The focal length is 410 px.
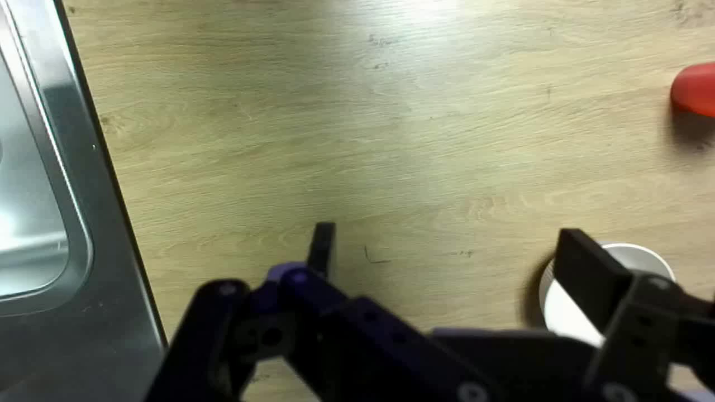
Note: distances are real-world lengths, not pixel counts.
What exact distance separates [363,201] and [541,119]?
22.5 cm

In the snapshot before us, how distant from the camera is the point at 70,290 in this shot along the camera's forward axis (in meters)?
0.522

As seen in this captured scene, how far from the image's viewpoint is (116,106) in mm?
462

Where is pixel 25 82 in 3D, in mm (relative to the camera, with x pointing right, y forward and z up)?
(-369, 452, 132)

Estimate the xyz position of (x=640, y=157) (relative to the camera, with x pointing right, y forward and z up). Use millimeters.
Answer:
(328, 481, 52)

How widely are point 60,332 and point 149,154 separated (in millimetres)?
277

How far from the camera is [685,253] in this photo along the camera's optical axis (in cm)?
51.2

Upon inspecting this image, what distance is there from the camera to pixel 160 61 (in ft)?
1.476

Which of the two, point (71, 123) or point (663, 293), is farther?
point (71, 123)

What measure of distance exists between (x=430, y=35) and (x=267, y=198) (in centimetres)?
26.2

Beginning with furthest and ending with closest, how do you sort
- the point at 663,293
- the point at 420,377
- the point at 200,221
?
1. the point at 200,221
2. the point at 663,293
3. the point at 420,377

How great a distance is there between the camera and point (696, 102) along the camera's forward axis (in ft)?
1.392

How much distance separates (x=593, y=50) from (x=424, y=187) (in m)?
0.237

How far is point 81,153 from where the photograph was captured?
1.560 feet

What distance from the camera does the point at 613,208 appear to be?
49.7 centimetres

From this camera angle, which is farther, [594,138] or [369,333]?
[594,138]

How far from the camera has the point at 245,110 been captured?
465 millimetres
